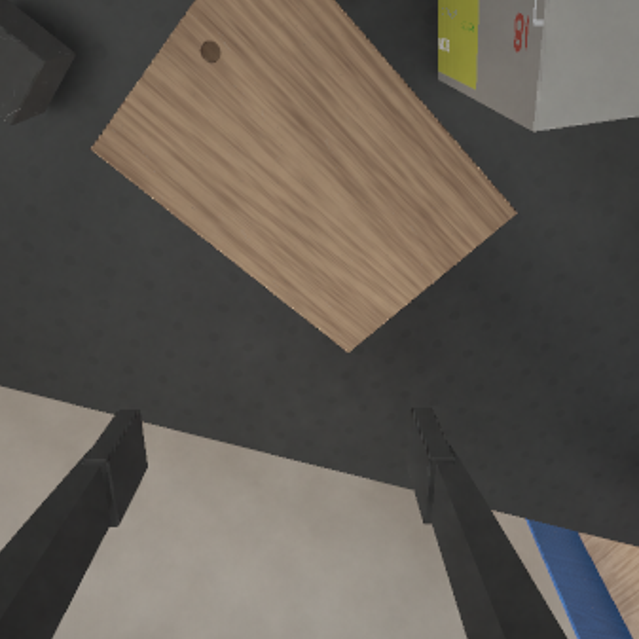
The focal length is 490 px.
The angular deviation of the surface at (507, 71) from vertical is 0 deg.
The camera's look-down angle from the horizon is 57 deg.
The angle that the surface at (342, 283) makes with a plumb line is 90 deg.
